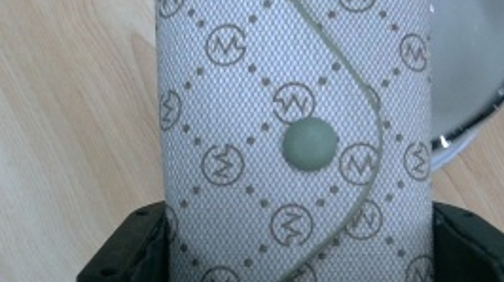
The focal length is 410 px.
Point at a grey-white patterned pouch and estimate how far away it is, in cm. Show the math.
Location: (294, 165)
Endpoints: (165, 170), (428, 168)
Size in the image = √((428 − 165)² + (170 − 168)²) = 263 px
Real size ≈ 5.2 cm
Distance from the camera = focal length × real size / size in the image = 410 × 5.2 / 263 = 8.1 cm
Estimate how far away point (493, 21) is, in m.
0.145
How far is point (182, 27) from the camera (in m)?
0.078
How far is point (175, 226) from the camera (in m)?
0.080
